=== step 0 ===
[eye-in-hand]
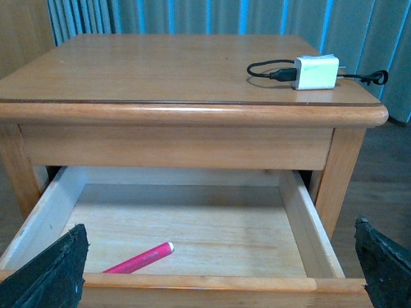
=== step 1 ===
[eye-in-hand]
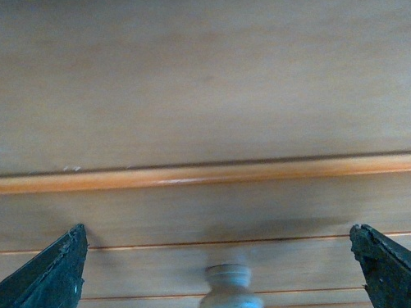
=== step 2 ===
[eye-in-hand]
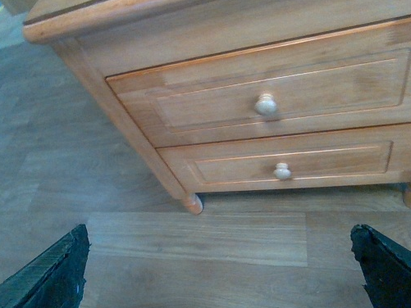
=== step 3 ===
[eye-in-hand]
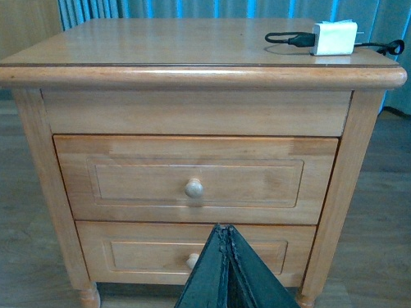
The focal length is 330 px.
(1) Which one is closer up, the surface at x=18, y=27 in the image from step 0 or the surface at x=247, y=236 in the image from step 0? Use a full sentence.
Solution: The surface at x=247, y=236 in the image from step 0 is closest.
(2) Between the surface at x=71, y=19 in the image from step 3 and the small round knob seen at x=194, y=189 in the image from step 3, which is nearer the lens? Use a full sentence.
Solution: The small round knob seen at x=194, y=189 in the image from step 3 is nearer the lens.
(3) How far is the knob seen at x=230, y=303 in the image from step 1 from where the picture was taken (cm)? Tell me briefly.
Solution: I'd estimate 12.9cm.
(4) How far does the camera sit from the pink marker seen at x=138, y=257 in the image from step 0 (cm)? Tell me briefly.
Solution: It's 41.1cm away.
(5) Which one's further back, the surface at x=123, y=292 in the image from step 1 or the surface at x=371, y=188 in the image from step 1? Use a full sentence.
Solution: The surface at x=123, y=292 in the image from step 1 sits farther back.
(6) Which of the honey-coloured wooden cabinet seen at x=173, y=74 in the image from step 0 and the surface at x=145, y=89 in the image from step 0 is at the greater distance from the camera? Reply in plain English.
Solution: The honey-coloured wooden cabinet seen at x=173, y=74 in the image from step 0.
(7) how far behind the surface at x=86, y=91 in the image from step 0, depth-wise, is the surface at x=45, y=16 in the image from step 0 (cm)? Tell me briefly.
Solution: By about 97.1cm.
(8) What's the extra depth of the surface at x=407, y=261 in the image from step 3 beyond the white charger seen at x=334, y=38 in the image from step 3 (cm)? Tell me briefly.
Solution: Roughly 39.6cm.
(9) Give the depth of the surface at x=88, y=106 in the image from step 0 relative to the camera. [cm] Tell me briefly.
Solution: That's 36.4cm.
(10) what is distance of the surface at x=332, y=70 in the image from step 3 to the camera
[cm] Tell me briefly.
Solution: It's 37.9cm away.
